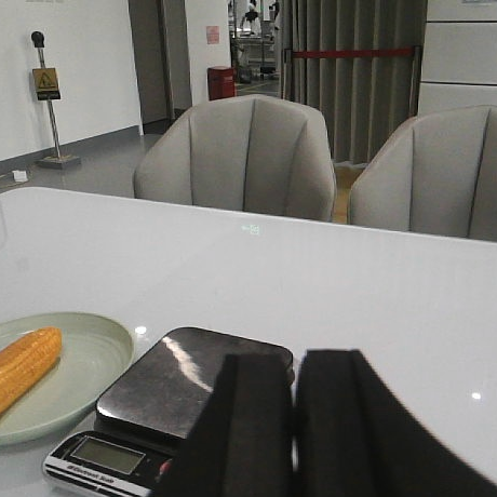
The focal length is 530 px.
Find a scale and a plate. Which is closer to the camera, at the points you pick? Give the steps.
Scale: pixel (115, 464), depth ≈ 40.4 cm
Plate: pixel (97, 350), depth ≈ 56.6 cm
Compare the depths: 40.4 < 56.6
Closer to the camera: scale
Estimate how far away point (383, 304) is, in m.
0.68
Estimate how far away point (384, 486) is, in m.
0.07
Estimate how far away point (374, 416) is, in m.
0.09
